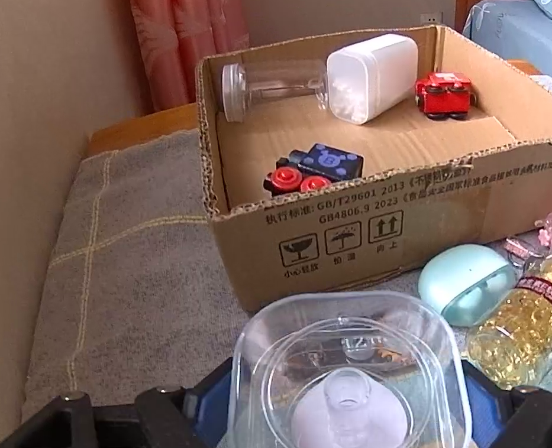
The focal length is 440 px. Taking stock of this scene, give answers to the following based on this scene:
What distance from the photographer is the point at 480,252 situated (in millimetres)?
237

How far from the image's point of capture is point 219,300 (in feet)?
0.860

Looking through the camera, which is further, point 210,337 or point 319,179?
point 319,179

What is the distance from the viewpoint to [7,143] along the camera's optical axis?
0.294m

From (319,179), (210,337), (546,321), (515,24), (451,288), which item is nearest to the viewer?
(546,321)

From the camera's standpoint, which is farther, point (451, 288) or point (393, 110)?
point (393, 110)

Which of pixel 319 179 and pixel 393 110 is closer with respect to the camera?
pixel 319 179

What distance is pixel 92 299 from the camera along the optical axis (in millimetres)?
282

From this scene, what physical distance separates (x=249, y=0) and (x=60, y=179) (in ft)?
3.590

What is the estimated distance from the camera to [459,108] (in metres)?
0.355

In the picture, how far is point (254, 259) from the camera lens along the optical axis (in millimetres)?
223

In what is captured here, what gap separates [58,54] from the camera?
16.13 inches

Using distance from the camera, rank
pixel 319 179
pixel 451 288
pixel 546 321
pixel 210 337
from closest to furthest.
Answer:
pixel 546 321
pixel 451 288
pixel 210 337
pixel 319 179

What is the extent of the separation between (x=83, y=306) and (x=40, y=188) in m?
0.129

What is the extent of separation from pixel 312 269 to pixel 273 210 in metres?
0.050

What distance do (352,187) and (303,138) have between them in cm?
16.6

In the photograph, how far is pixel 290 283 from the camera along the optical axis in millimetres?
242

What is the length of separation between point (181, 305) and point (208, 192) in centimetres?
8.4

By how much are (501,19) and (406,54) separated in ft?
2.958

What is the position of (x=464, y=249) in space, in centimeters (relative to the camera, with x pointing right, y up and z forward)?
(11.0, -1.4, 24.3)

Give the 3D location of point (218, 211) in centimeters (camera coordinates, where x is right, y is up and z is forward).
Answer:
(-2.8, 0.6, 20.8)

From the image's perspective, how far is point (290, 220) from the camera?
0.212 meters

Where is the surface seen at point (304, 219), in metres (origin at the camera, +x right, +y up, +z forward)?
(0.014, 0.002, 0.214)
